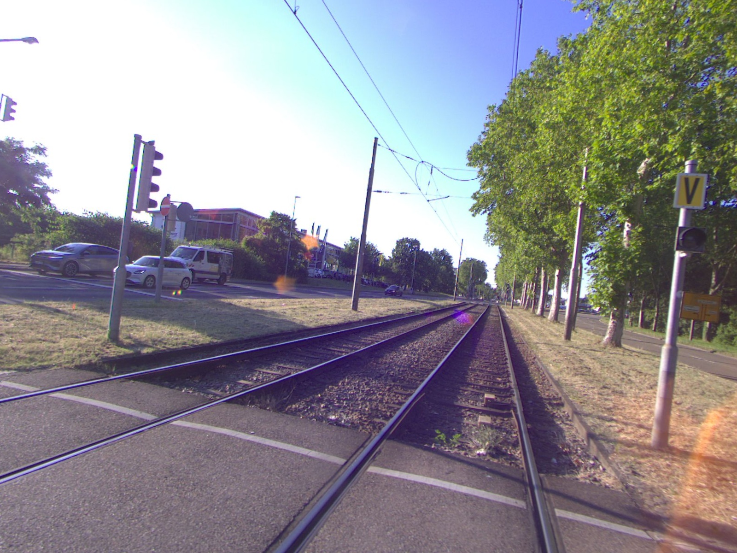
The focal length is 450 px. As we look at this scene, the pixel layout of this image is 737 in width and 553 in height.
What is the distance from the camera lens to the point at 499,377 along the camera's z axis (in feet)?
33.7

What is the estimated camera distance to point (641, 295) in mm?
75108

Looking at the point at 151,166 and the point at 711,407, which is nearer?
the point at 151,166

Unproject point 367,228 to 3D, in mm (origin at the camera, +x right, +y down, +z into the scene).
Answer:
(-54, -2219, 22006)

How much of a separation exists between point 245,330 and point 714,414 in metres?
9.67

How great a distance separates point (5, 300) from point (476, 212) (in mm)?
34409

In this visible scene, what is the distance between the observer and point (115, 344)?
7.31 m

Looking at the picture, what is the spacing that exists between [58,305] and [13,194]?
16.6 meters

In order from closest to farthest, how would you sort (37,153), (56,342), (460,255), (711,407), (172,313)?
(56,342) → (711,407) → (172,313) → (37,153) → (460,255)

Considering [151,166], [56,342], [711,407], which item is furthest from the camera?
[711,407]

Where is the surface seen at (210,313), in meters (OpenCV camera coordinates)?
(-4.88, 1.11, 14.00)

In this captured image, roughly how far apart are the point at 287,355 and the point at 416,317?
17.3m

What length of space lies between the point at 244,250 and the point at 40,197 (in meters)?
23.6

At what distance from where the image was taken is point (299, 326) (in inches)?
546

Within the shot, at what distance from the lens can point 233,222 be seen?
73.9 metres

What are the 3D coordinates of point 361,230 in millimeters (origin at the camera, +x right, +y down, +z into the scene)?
(-326, -2096, 21880)

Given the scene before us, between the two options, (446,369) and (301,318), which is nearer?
(446,369)

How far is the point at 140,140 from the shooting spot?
7.48m

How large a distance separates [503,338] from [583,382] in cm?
1035

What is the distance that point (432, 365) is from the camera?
10.5 m

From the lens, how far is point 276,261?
189 feet

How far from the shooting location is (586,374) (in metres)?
10.8

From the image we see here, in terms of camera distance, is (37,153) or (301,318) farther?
(37,153)
